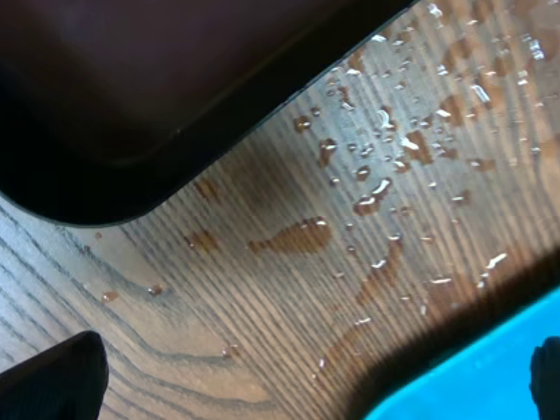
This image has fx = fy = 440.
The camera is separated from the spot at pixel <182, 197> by 160 millimeters.
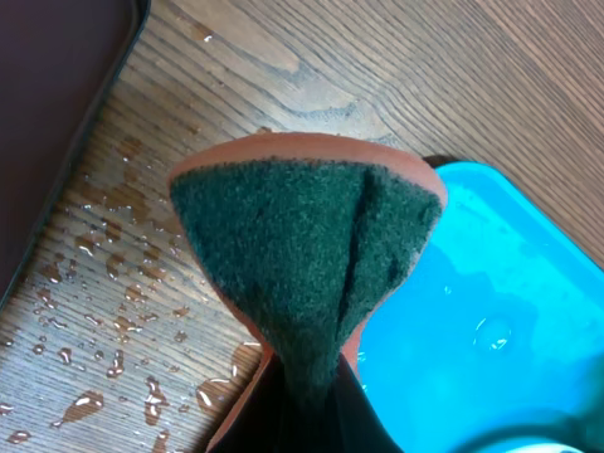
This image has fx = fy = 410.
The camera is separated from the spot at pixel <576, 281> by 298 millimeters.
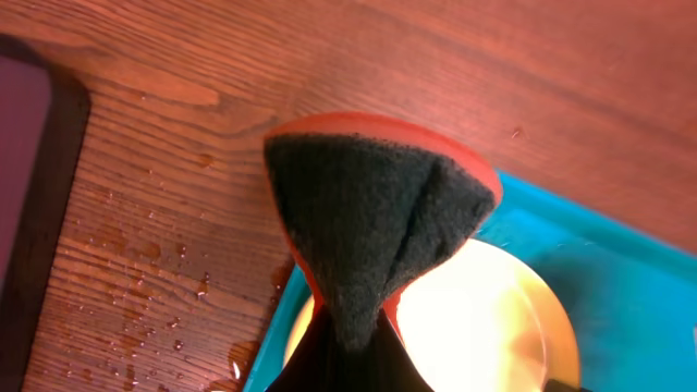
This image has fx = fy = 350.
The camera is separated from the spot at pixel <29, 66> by 213 millimeters.
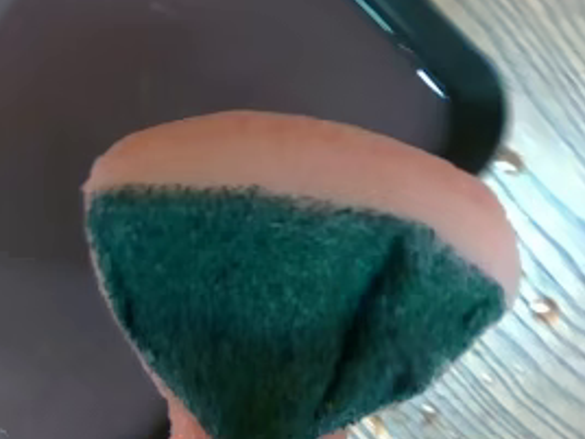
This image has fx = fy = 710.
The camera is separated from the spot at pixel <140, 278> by 99 millimeters.
